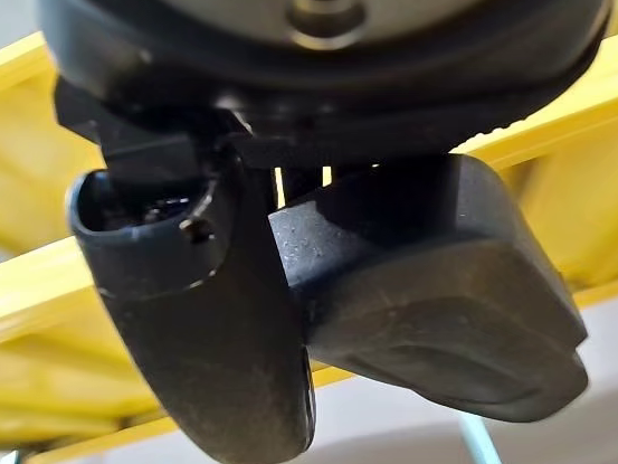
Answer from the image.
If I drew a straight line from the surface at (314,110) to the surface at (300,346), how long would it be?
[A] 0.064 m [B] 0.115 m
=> A
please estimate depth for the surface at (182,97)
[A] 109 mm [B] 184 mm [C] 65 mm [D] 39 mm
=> C
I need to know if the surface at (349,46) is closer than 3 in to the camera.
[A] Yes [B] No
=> A
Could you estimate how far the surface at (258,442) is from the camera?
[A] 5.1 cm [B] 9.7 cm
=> B
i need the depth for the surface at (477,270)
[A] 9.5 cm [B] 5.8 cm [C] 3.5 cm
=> A
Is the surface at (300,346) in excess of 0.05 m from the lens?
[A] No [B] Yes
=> B
